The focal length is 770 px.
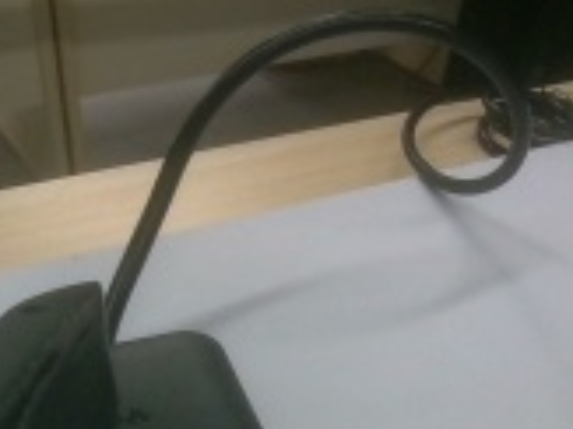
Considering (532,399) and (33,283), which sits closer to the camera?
(532,399)

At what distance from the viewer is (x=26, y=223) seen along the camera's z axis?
0.367 meters

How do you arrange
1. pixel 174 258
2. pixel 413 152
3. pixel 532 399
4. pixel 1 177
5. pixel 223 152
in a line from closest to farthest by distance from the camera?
1. pixel 532 399
2. pixel 174 258
3. pixel 413 152
4. pixel 223 152
5. pixel 1 177

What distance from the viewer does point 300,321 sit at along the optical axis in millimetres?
284

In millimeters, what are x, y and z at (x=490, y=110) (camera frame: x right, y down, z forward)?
(122, -61, 462)

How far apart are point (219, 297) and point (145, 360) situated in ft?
0.379

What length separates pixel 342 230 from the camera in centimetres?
33.8

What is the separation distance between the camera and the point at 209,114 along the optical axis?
0.251m

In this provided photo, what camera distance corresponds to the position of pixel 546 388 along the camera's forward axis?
26.0 centimetres

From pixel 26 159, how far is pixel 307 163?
49.14 inches

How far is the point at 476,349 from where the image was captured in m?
0.275

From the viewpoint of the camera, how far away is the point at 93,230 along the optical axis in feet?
1.202

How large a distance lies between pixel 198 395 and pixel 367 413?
0.305 feet

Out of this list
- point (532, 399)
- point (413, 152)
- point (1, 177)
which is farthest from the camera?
point (1, 177)

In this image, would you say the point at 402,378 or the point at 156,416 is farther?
the point at 402,378

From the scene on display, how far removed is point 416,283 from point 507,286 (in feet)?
0.125

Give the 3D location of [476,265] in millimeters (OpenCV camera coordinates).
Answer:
(80, 22, 321)

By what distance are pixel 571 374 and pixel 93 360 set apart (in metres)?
0.220

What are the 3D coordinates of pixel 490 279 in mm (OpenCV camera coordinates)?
(84, 27, 312)

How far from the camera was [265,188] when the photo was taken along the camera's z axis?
40.4cm

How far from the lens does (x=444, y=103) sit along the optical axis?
0.490 metres
